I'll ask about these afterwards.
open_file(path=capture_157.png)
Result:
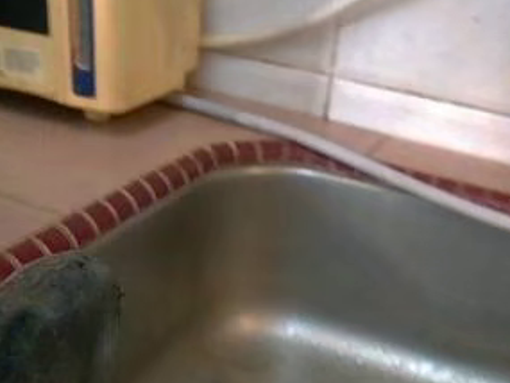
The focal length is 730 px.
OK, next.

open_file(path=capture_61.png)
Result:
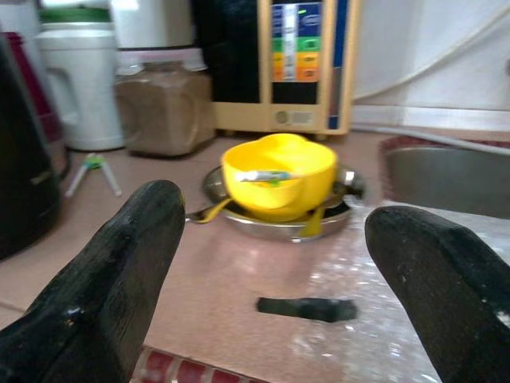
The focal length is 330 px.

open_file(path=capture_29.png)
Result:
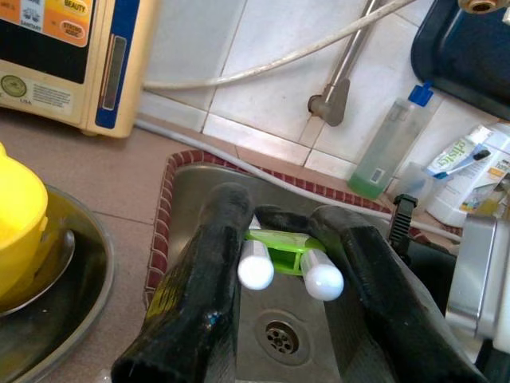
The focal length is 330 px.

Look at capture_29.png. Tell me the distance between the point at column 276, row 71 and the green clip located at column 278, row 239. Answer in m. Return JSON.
{"result_m": 0.450}
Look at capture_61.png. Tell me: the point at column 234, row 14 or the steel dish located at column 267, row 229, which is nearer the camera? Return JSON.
{"result": "steel dish located at column 267, row 229"}
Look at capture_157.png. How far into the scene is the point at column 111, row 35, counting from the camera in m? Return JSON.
{"result_m": 0.488}
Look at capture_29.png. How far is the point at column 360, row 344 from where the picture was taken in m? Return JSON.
{"result_m": 0.064}
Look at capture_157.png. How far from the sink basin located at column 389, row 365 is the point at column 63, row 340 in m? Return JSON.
{"result_m": 0.486}
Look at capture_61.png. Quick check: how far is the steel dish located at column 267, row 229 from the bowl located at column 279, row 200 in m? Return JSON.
{"result_m": 0.027}
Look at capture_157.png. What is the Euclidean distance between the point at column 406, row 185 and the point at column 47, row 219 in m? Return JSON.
{"result_m": 0.244}
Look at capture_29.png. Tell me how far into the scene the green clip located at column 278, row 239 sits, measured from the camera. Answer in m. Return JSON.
{"result_m": 0.089}
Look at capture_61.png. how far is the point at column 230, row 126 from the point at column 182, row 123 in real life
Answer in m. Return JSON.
{"result_m": 0.102}
